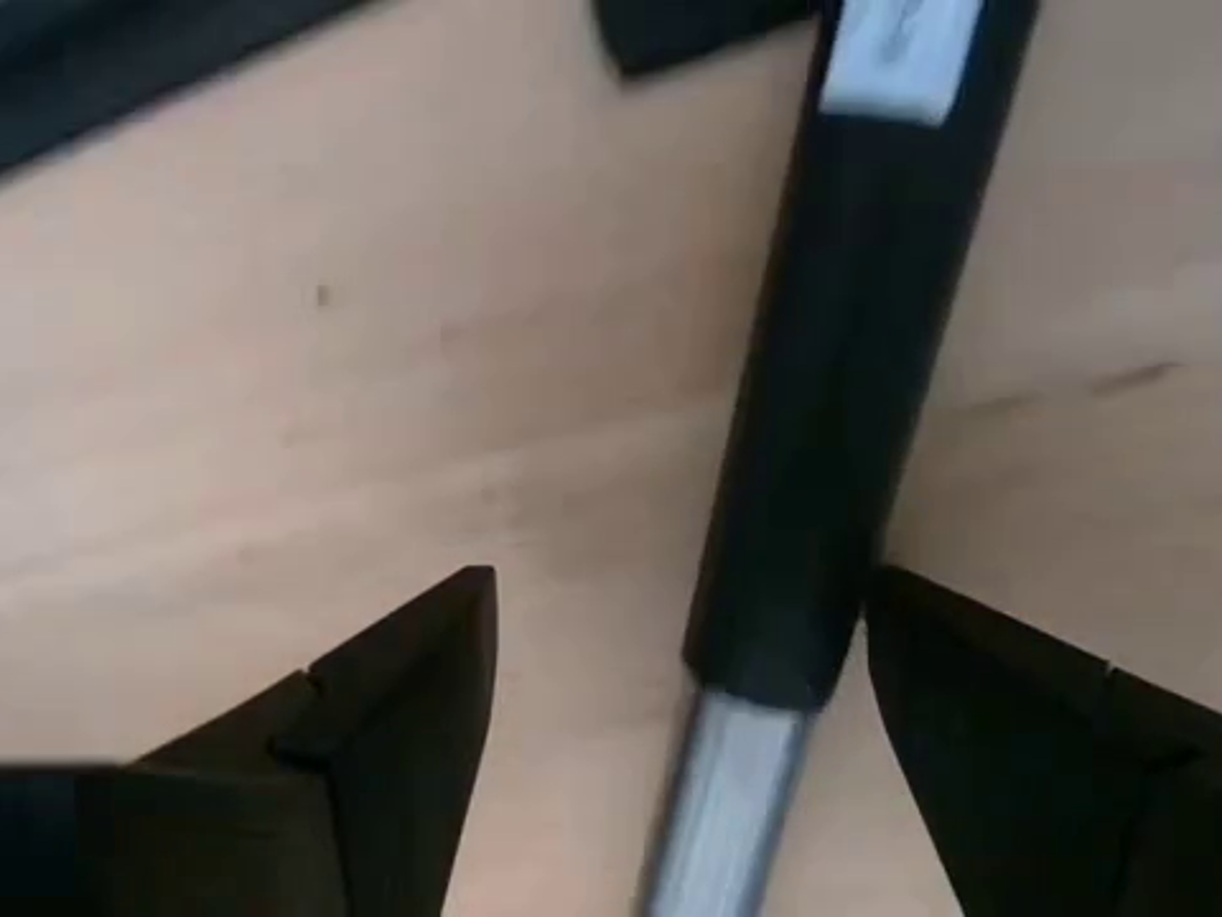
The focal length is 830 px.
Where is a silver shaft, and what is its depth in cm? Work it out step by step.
Pixel: (747, 739)
Edges: (671, 799), (779, 829)
Size in pixels = √((779 − 671)² + (829 − 799)²) = 112 px
True size ≈ 1.5 cm
Depth = focal length × true size / size in pixels = 830 × 1.5 / 112 = 11.1 cm
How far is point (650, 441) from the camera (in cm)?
11.2
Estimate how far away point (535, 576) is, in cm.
12.3
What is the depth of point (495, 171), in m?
0.106
